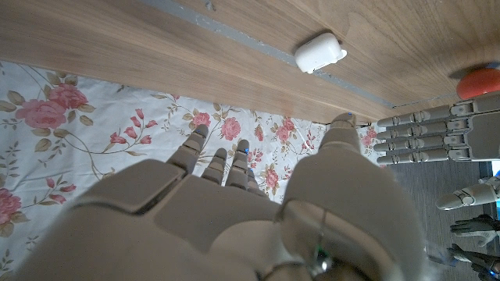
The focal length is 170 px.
So how far away from us is the small white AirPod in this picture?
A. 231 mm
B. 63 mm
C. 121 mm
D. 33 mm
A
how wide would u say the small white AirPod is
A. 38 mm
B. 62 mm
A
